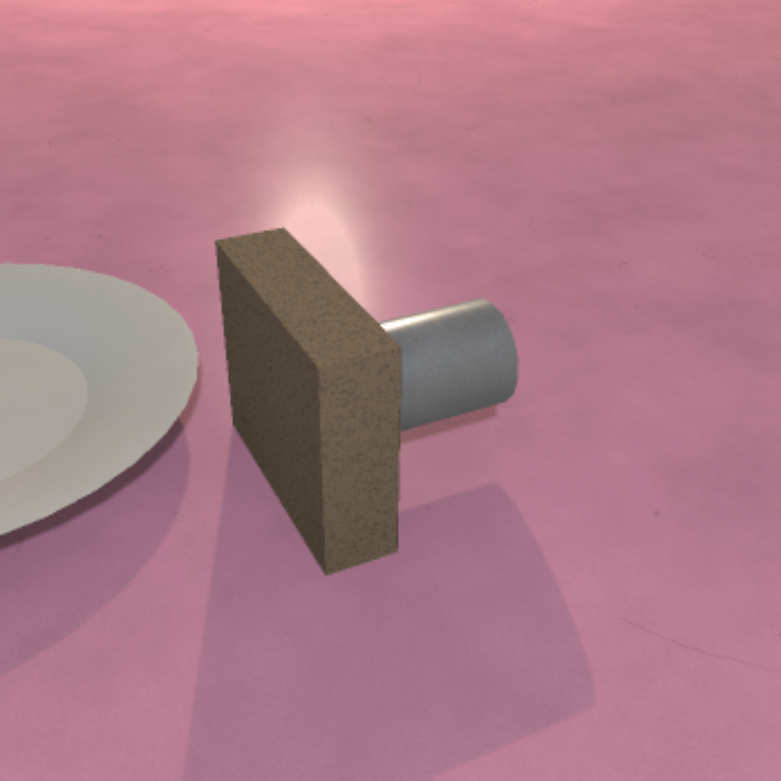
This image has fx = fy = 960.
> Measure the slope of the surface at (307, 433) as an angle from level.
Around 90 degrees
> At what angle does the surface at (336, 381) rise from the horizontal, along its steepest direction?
Around 90 degrees
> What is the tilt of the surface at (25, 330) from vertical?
Around 65 degrees
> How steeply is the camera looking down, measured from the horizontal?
Around 34 degrees
